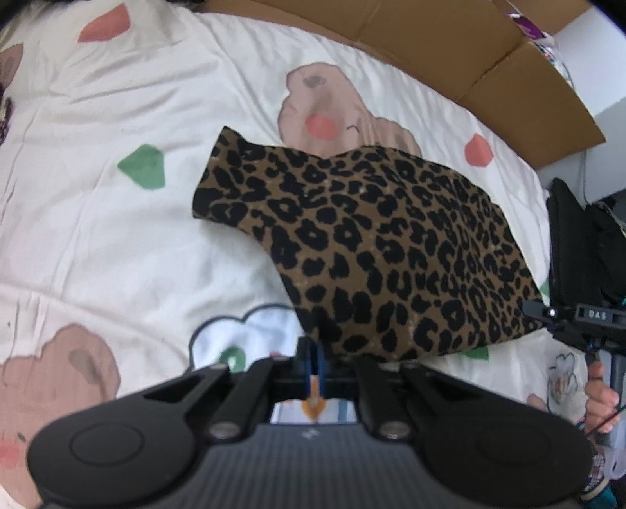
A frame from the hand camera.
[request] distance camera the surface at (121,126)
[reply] Somewhere near 206 millimetres.
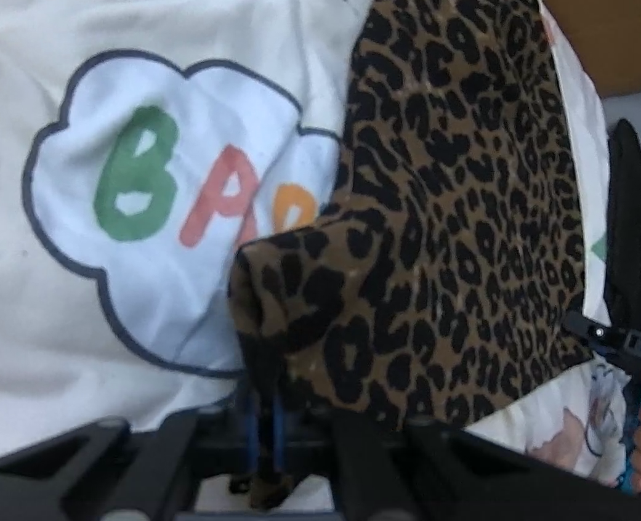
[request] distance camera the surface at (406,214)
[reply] Somewhere near 212 millimetres.
